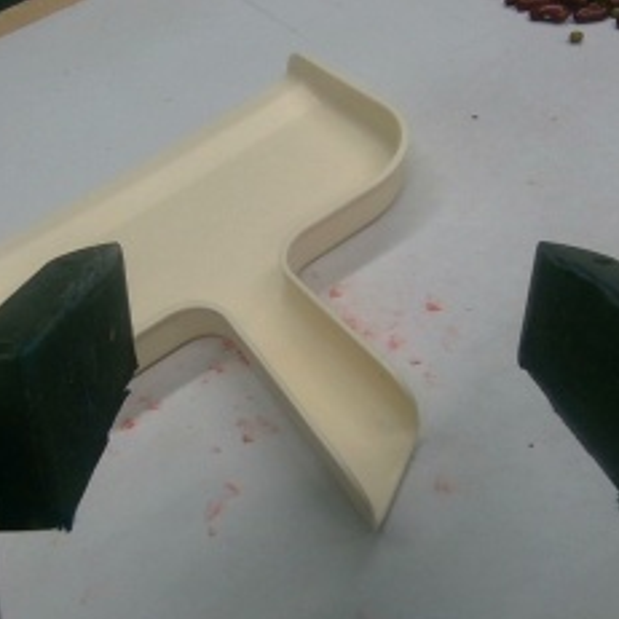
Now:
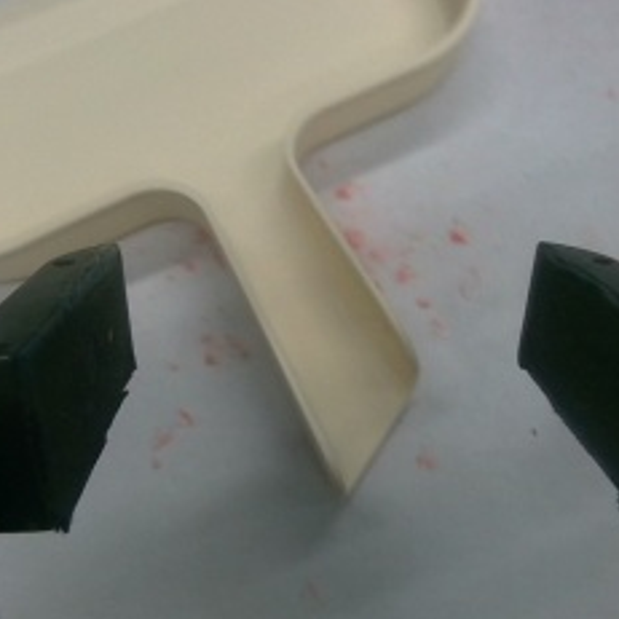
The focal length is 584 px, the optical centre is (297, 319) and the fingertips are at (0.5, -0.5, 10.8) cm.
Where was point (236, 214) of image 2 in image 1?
[252, 317]
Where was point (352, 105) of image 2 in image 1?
[329, 225]
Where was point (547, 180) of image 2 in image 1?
[497, 252]
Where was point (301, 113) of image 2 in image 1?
[290, 235]
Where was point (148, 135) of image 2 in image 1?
[176, 276]
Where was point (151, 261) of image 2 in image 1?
[188, 372]
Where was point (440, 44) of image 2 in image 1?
[388, 167]
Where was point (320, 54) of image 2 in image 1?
[299, 196]
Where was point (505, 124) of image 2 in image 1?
[453, 219]
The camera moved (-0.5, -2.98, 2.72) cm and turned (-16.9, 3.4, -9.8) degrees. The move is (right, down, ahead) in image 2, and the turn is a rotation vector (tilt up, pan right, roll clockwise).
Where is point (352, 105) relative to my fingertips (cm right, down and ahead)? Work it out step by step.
Same point in image 1: (329, 225)
Lens distortion: small
Without the rotation = (329, 225) rotated by (16.9, -3.4, 9.8) degrees = (328, 40)
Parallax in y = 40 - 105 = -65 px
Pixels from centre = 40 - 319 = -279 px
Depth = (focal length × move down - pixels from centre × move ahead) / parallax = (584 × (-2.98) - (-279) × 2.72) / (-65) = (-1740.32 - (-758.88)) / (-65) = -981.44 / (-65) = 15.1 cm
Right of the camera = (x - centre x) × depth / focal length = (352 - 297) × 15.1 / 584 = 1.4 cm
Down from the camera = (y - centre y) × depth / focal length = (105 - 319) × 15.1 / 584 = -5.5 cm
From the fingertips = (right, down, depth) - fingertips = (1.4, -5.5, 15.1) - (0.5, -0.5, 10.8) = (0.9, -5.0, 4.3) cm
Between the fingers? no
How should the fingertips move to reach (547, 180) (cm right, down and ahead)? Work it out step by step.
Same point in image 1: (497, 252)
Lens distortion: small
Without the rotation = (497, 252) rotated by (16.9, -3.4, 9.8) degrees = (496, 105)
Parallax in y = 105 - 180 = -75 px
Pixels from centre = 105 - 319 = -214 px
Depth = (focal length × move down - pixels from centre × move ahead) / parallax = (584 × (-2.98) - (-214) × 2.72) / (-75) = (-1740.32 - (-582.08)) / (-75) = -1158.24 / (-75) = 15.4 cm
Right of the camera = (x - centre x) × depth / focal length = (547 - 297) × 15.4 / 584 = 6.6 cm
Down from the camera = (y - centre y) × depth / focal length = (180 - 319) × 15.4 / 584 = -3.7 cm
From the fingertips = (right, down, depth) - fingertips = (6.6, -3.7, 15.4) - (0.5, -0.5, 10.8) = (6.1, -3.2, 4.6) cm
Between the fingers? no
